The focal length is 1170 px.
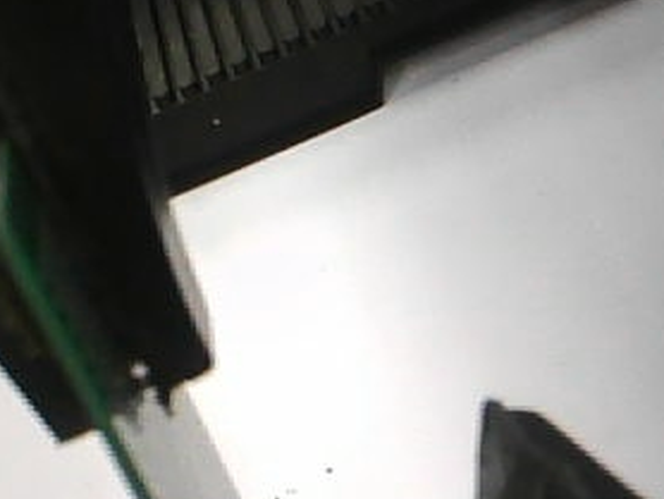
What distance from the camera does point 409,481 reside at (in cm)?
32.7

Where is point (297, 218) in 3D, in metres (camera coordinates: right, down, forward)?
(-0.011, -0.010, 0.383)

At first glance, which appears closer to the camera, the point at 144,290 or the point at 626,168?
the point at 144,290

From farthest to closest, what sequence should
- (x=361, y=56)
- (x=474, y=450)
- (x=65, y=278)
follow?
(x=361, y=56), (x=474, y=450), (x=65, y=278)

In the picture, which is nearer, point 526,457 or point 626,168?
point 526,457

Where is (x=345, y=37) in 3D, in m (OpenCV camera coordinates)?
(0.004, -0.068, 0.377)

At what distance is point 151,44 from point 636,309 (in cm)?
17.7

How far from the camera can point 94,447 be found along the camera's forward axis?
14.15 inches

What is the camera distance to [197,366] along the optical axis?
0.112 metres

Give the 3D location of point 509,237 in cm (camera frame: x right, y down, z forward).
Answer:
(5.2, -0.4, 35.8)

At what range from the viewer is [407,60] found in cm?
39.3

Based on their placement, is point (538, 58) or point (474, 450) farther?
point (538, 58)

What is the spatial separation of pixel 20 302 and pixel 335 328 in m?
0.258

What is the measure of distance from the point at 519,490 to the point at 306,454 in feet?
0.789

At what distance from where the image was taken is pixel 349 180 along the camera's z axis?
1.263 ft

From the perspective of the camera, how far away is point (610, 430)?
0.321 meters

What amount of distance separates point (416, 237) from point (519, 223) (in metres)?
0.031

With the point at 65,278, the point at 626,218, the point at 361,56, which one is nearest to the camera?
the point at 65,278

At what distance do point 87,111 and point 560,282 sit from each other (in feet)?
0.866

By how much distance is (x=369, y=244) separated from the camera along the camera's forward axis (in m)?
0.370

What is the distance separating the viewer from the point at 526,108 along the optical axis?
38.1cm

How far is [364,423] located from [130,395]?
235mm

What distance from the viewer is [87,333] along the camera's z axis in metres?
0.102
